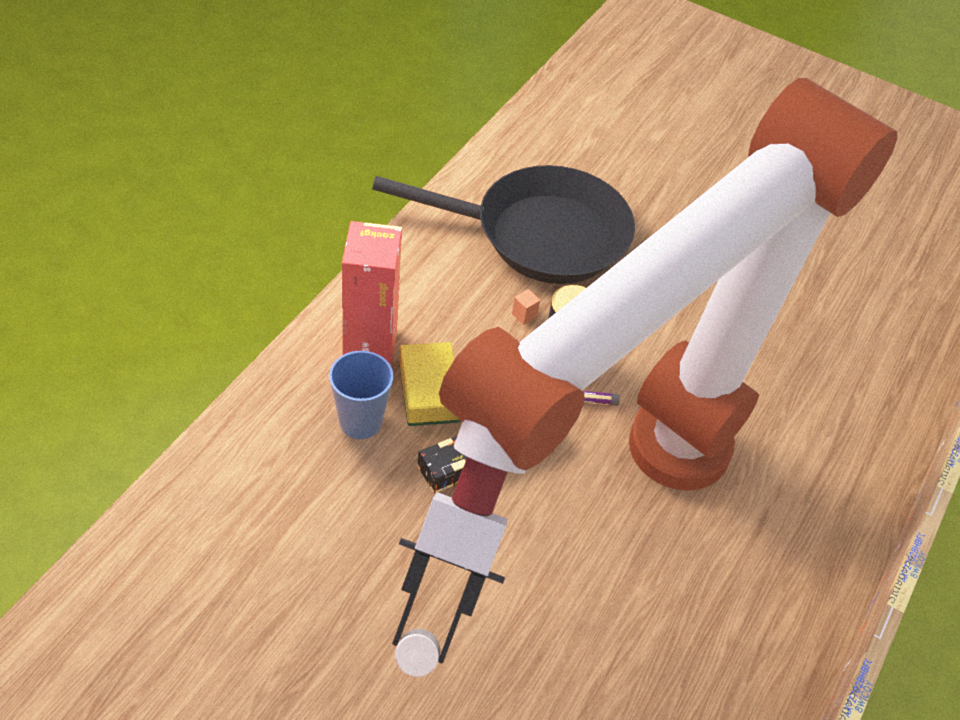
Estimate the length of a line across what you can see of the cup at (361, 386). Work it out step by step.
Actual size ~ 11.6 cm
Endpoints: (361, 351), (361, 438)
Size in the image = 438 - 351 = 87 px
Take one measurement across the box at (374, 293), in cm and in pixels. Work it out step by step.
Actual size ~ 7.4 cm
Endpoints: (342, 292), (398, 294)
Size in the image = sqrt((398 - 342)**2 + (294 - 292)**2) = 56 px
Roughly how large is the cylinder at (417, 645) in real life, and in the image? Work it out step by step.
Actual size ~ 5.1 cm
Endpoints: (417, 629), (417, 676)
Size in the image = 676 - 629 = 47 px
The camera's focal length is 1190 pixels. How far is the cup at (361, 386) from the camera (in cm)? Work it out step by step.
Depth = focal length * actual size / size in the image = 1190 * 11.6 / 87 = 158.7 cm
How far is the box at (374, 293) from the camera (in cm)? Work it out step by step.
Depth = focal length * actual size / size in the image = 1190 * 7.4 / 56 = 157.2 cm
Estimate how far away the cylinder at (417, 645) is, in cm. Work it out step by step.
Depth = focal length * actual size / size in the image = 1190 * 5.1 / 47 = 129.1 cm
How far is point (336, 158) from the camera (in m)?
3.164
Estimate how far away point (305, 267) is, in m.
2.907
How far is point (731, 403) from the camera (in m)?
1.468
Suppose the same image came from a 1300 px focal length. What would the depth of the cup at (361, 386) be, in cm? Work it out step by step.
Depth = focal length * actual size / size in the image = 1300 * 11.6 / 87 = 173.3 cm
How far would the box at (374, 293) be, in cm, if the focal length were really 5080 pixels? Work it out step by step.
Depth = focal length * actual size / size in the image = 5080 * 7.4 / 56 = 671.3 cm
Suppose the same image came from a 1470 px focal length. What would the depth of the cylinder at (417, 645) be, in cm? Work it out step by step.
Depth = focal length * actual size / size in the image = 1470 * 5.1 / 47 = 159.5 cm
